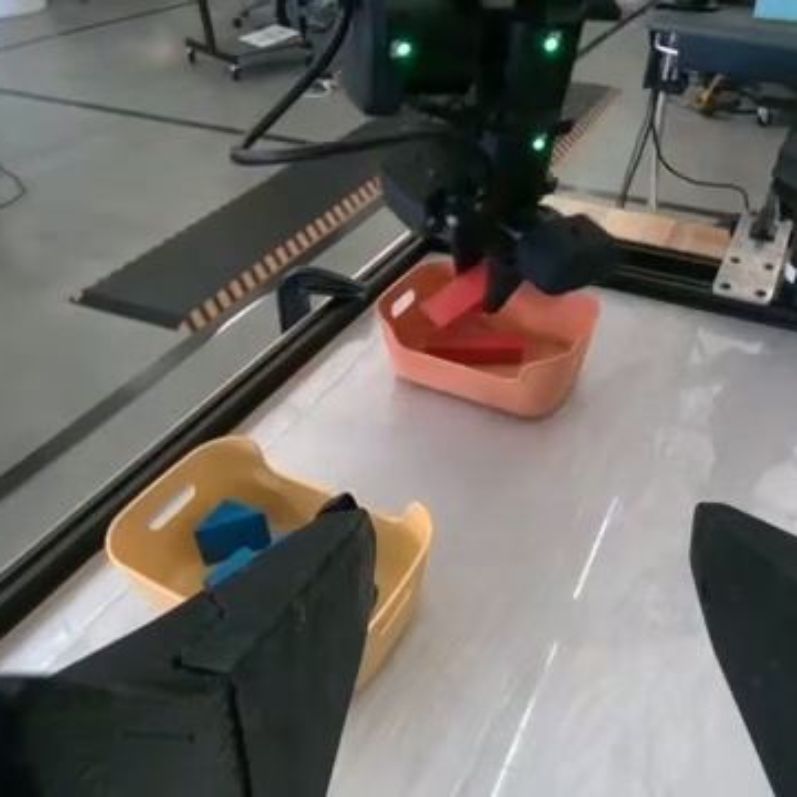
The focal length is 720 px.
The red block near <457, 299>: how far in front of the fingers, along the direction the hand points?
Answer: 0.427 m
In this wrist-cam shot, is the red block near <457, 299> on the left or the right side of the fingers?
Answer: Left
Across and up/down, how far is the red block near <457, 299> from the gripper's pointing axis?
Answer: 0.022 m to the left; 0.052 m down
